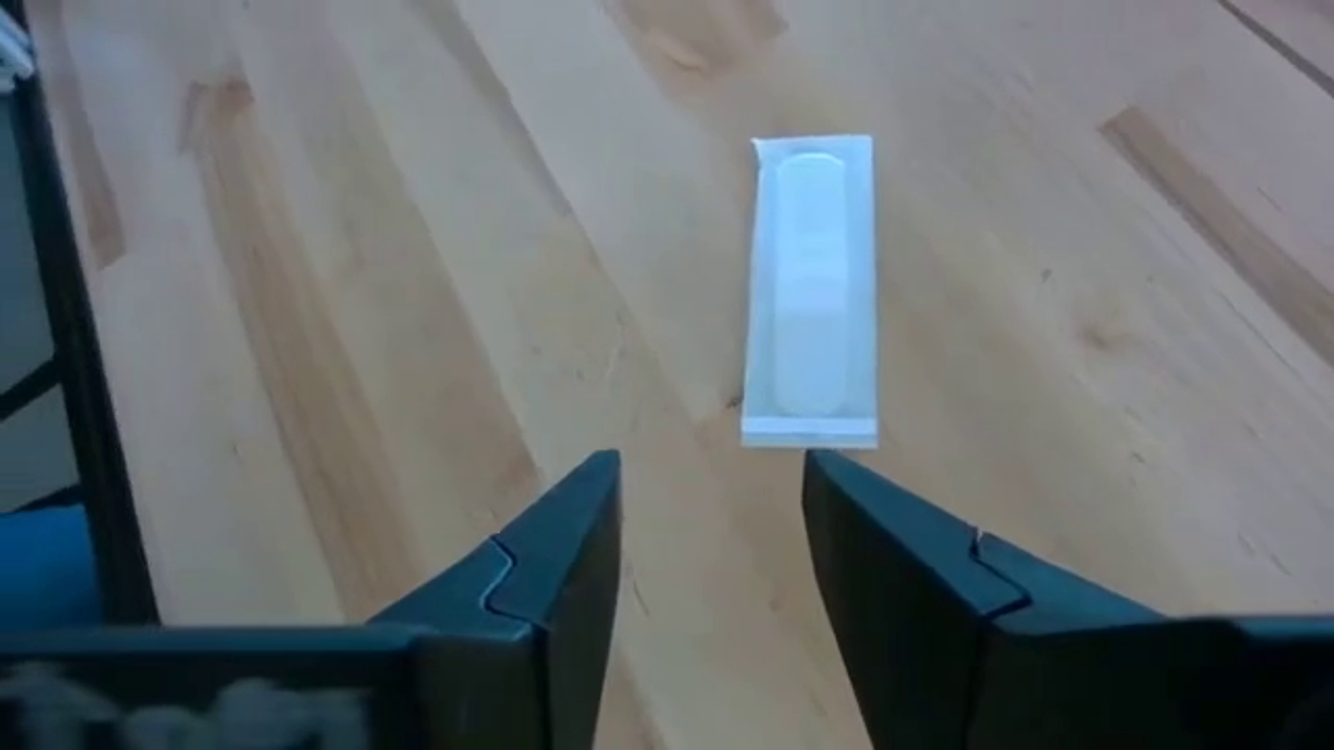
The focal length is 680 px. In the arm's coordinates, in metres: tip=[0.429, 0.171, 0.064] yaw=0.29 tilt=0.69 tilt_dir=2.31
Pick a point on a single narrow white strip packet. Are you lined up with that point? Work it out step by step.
Single narrow white strip packet: at (811, 292)
Where the gripper would land if it went straight down: (798, 507)
Gap right in the picture ≈ 0.007 m
Gap up in the picture ≈ 0.057 m
Picture right, in the arm's axes = (cos(yaw), sin(yaw)) = (cos(0.29), sin(0.29)) = (0.958, 0.286)
Picture up, in the arm's axes = (-sin(yaw), cos(yaw)) = (-0.286, 0.958)
Move = gap right × picture right + gap up × picture up = 0.007 × (0.958, 0.286) + 0.057 × (-0.286, 0.958) = (-0.010, 0.057) m
Target = tip + move = (0.429, 0.171) + (-0.010, 0.057) = (0.419, 0.228) m
Distance to move = √((-0.010)² + 0.057²) = 0.058 m
Lined up (within 0.02 m)? 0.058 ≥ 0.02, so no
